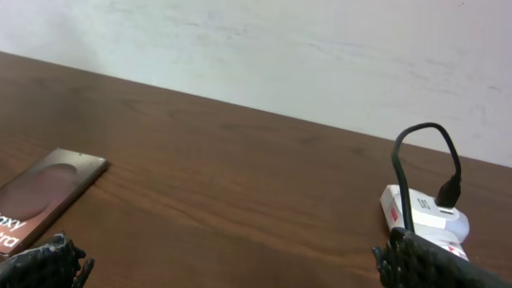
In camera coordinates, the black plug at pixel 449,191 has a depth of 12.2 inches.
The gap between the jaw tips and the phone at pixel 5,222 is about 10.9 inches.
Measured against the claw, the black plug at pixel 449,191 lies right.
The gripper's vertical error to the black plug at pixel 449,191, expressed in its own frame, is 3.8 inches down.
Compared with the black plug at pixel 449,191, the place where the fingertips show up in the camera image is lower.
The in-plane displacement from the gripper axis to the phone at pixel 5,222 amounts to 8.0 inches left and 4.2 inches down.
